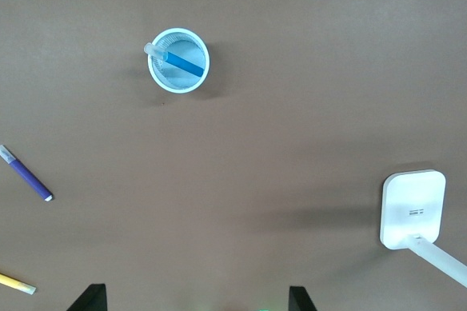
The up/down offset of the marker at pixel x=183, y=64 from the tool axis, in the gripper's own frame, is 20.6 centimeters up.
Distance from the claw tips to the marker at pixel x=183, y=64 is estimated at 41.0 centimeters.
